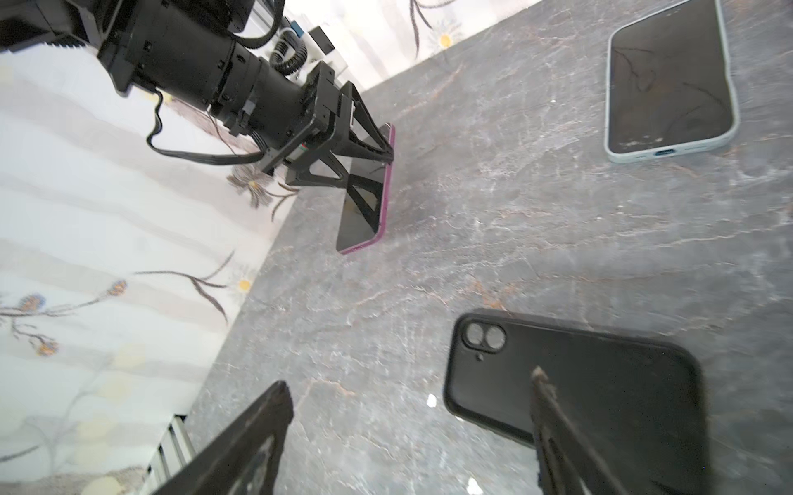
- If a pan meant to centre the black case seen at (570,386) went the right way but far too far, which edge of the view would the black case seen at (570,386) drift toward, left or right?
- Left
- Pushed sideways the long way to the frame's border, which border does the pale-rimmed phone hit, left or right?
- Left
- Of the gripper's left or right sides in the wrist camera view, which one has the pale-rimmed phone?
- Right
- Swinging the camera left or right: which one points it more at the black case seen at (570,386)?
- Right
